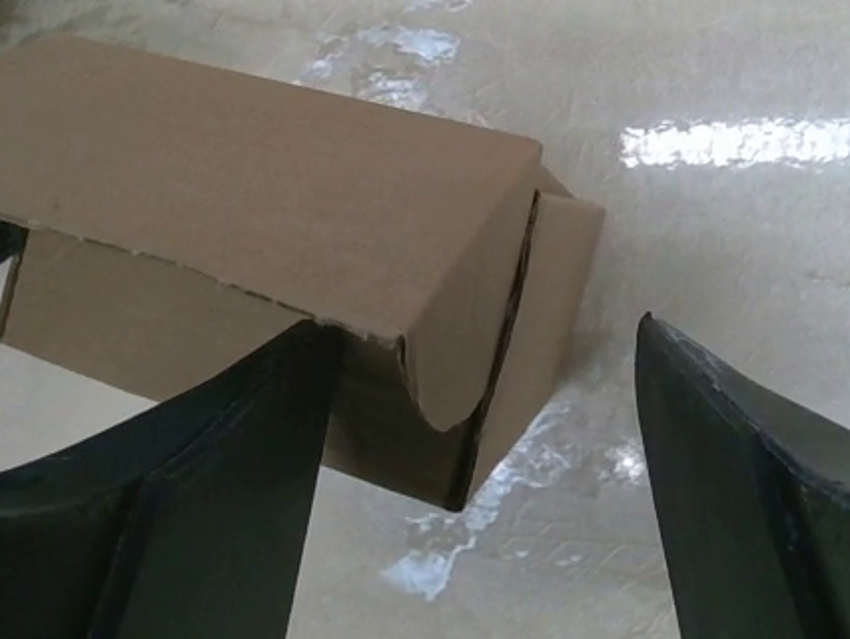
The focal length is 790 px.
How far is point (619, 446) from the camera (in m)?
0.235
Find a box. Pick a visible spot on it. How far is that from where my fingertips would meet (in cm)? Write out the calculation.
Where the fingertips would meet: pixel (477, 336), depth ≈ 14.9 cm
Box: pixel (204, 208), depth ≈ 11.9 cm
Forward = object depth − fingertip depth = 11.9 − 14.9 = -3.0 cm
Right of the fingertips ≈ -4.1 cm
Down from the fingertips ≈ -2.3 cm
Straight-line distance = √(forward² + right² + down²) = √((-3.0)² + (-4.1)² + (-2.3)²) = 5.6 cm
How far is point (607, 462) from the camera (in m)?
0.236
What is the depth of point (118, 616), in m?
0.066
